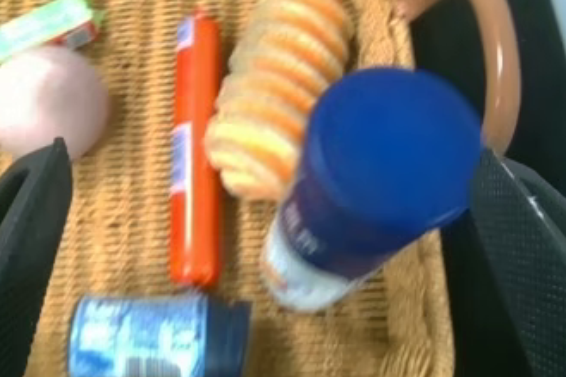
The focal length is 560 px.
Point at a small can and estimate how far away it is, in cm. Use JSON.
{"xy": [153, 346], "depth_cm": 25.5}
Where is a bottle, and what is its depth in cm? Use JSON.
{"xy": [391, 152], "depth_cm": 15.5}
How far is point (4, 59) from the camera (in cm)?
33.1
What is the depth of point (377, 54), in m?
0.332
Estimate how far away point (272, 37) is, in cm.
31.5
